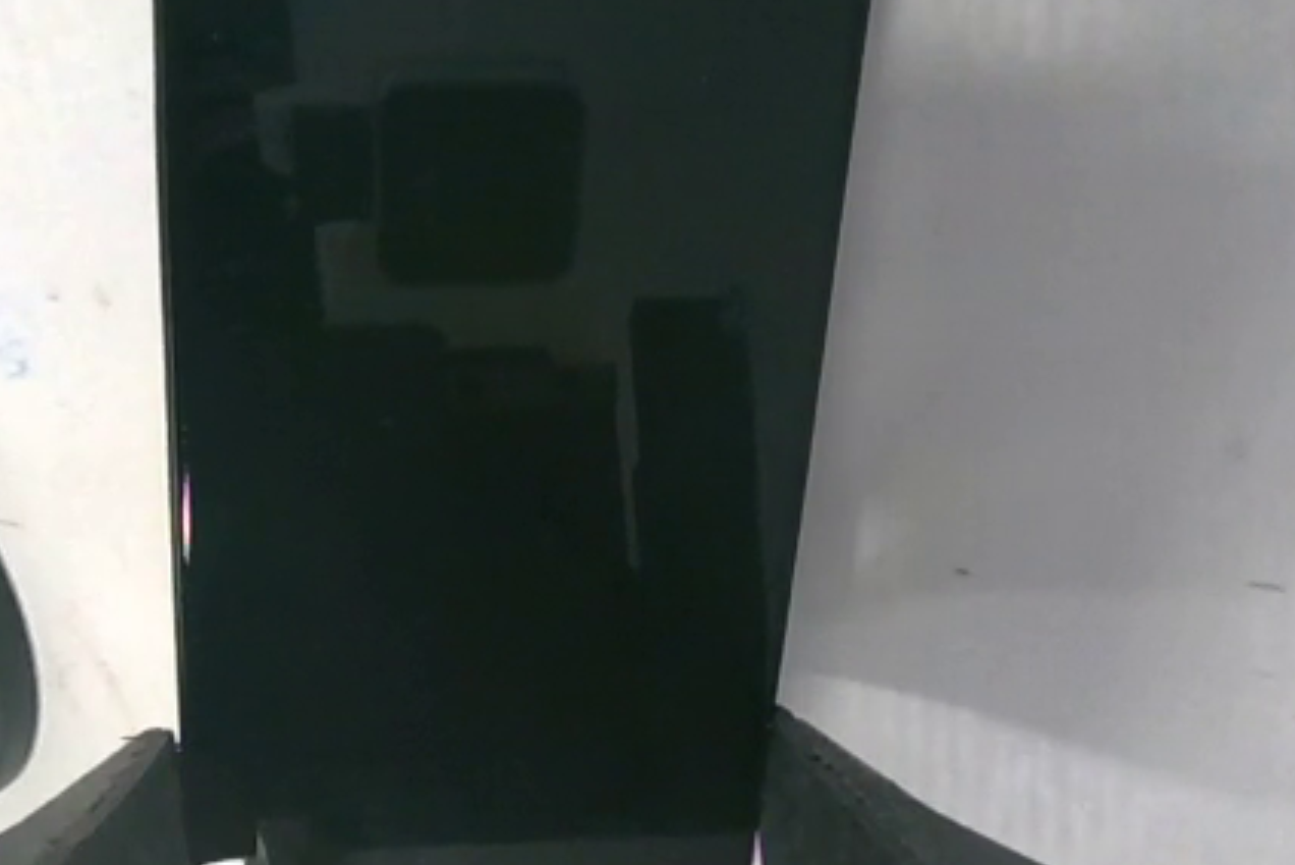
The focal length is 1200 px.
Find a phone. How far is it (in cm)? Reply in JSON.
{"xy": [471, 472], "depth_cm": 13.3}
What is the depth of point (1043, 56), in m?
0.120
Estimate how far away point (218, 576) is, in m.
0.136
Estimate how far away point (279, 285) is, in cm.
12.6
